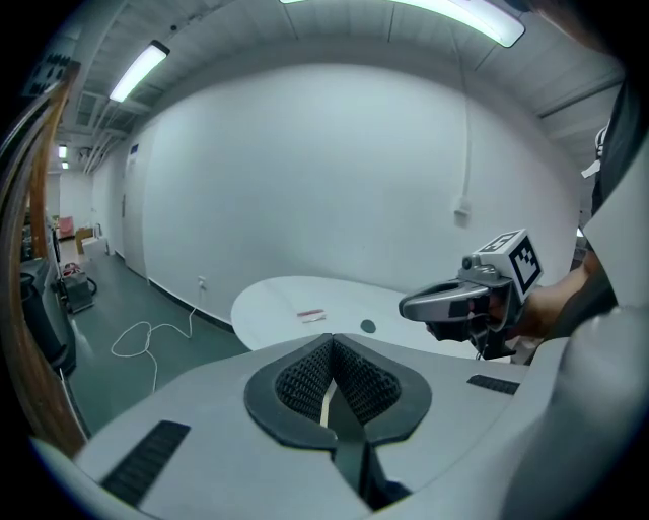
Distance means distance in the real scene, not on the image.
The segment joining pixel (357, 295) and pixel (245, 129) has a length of 127.0cm.
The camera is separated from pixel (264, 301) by 53.6cm.
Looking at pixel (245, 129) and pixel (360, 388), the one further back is pixel (245, 129).
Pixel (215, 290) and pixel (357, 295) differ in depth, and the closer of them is pixel (357, 295).
